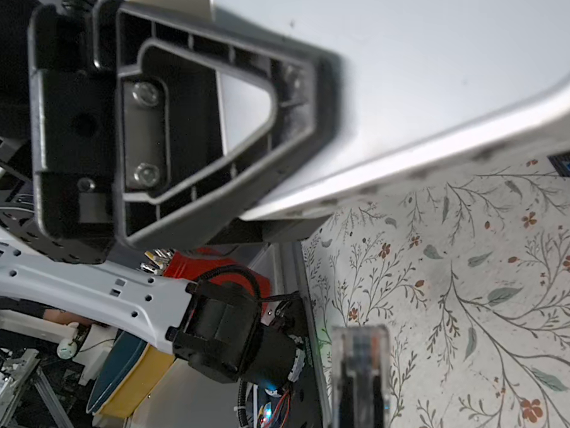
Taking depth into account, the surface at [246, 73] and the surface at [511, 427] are 27.8 centimeters apart.
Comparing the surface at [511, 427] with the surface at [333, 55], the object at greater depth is the surface at [511, 427].
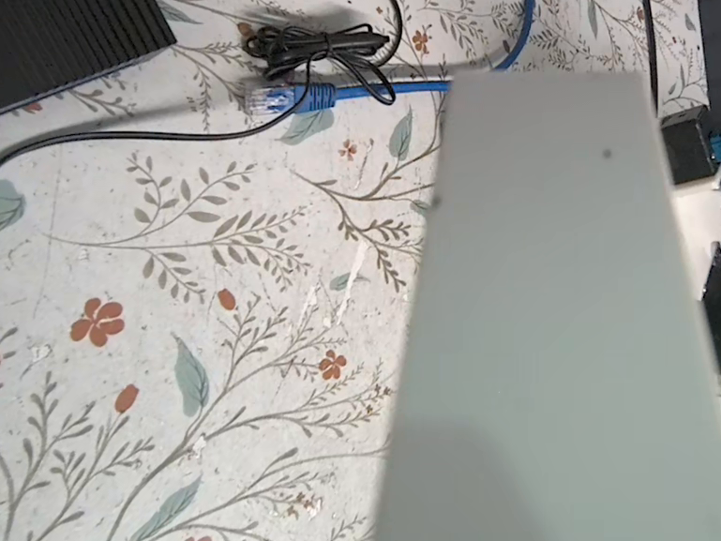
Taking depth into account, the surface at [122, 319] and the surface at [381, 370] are 12.8 centimeters apart.
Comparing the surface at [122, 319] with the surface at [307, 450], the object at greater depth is the surface at [307, 450].
